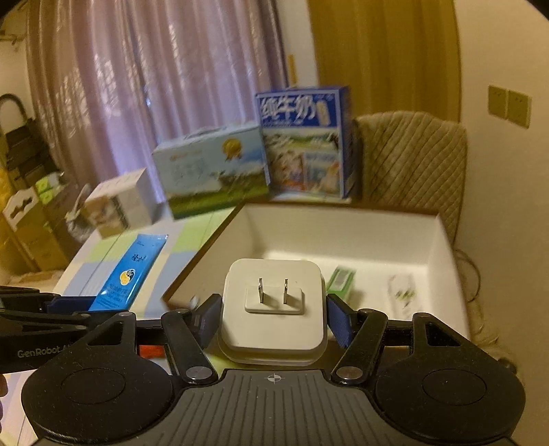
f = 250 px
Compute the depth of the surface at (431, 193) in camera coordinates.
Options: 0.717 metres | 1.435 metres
0.717 metres
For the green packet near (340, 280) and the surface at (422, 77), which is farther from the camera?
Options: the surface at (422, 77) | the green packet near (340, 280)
the surface at (422, 77)
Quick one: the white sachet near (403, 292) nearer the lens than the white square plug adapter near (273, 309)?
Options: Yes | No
No
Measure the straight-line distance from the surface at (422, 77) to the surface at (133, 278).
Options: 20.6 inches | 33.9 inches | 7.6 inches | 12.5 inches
33.9 inches
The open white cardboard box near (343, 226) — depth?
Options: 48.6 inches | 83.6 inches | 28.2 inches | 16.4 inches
16.4 inches
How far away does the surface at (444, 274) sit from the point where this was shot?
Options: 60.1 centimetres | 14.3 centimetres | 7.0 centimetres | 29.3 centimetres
29.3 centimetres
